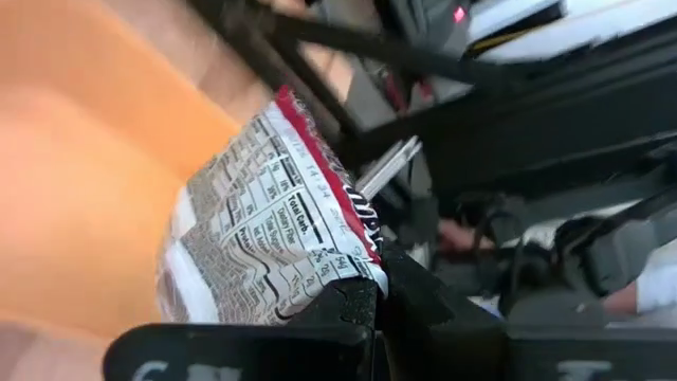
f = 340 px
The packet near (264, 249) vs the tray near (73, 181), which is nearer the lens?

the packet

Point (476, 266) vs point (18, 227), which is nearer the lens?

point (18, 227)

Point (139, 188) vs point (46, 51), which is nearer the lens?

point (46, 51)

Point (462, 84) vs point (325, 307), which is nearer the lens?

point (325, 307)

